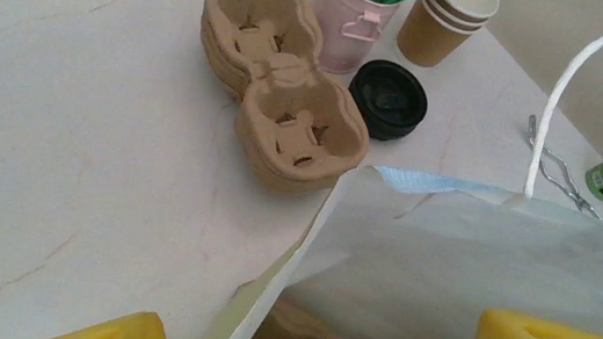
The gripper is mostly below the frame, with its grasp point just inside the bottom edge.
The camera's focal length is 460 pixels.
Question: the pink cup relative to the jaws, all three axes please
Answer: right: 3.6 cm; up: 0.1 cm; forward: 42.3 cm

